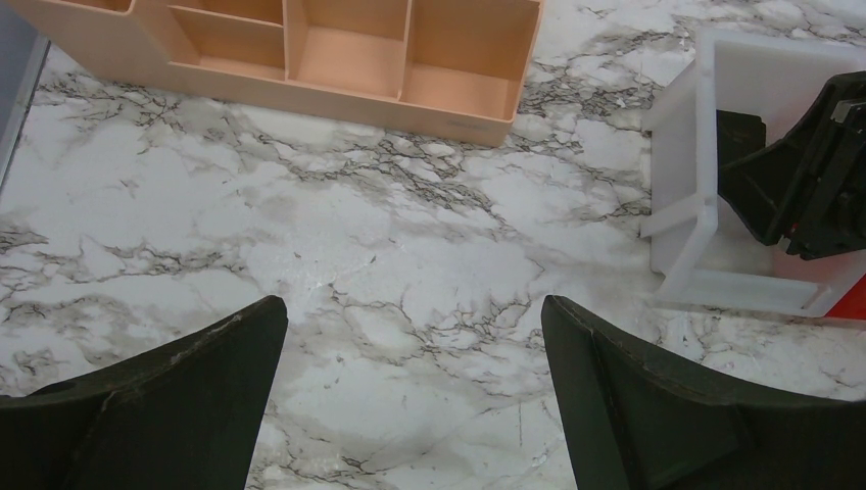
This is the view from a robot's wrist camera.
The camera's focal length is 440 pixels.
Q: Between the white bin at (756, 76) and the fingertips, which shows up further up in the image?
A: the white bin at (756, 76)
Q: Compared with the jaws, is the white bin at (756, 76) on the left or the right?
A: right
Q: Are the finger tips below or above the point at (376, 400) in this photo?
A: above
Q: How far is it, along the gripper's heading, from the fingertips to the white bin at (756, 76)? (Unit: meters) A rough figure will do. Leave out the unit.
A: 0.22
